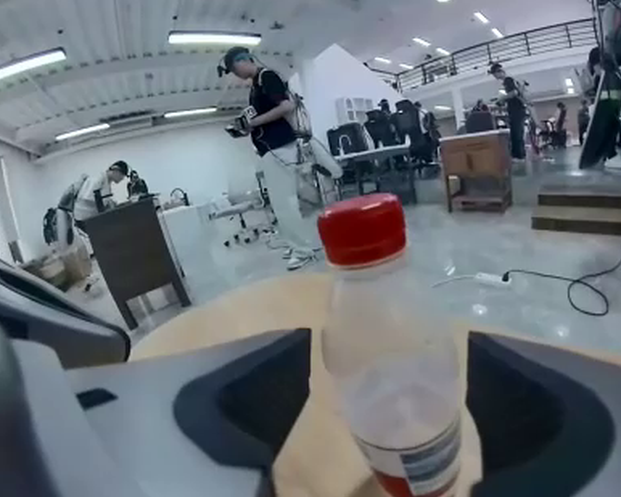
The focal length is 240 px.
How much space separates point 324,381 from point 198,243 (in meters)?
3.441

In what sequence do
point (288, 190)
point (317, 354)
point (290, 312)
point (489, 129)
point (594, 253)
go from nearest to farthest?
1. point (317, 354)
2. point (290, 312)
3. point (594, 253)
4. point (288, 190)
5. point (489, 129)

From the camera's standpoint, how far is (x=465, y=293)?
3.245ft

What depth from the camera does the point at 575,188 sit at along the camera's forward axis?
117.8 cm

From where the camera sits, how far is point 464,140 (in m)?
1.722

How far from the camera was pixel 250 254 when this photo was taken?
2.495m

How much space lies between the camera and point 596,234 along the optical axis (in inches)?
35.02

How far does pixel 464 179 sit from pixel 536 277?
165.5 cm

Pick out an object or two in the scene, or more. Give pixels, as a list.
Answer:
- upright red-capped plastic bottle [388,365]

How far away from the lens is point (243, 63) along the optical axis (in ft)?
4.947

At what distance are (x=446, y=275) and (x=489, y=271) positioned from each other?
9.60 inches

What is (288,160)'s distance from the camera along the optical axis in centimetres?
165.2

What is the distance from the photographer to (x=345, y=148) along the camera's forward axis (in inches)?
144.45

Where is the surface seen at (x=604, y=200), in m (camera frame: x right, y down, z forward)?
(2.093, -0.286, 0.921)

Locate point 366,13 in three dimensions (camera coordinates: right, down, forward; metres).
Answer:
(0.514, -3.045, 2.276)

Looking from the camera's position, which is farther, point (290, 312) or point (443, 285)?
point (443, 285)

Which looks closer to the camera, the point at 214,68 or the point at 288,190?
the point at 288,190

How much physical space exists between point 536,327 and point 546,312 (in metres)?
0.107
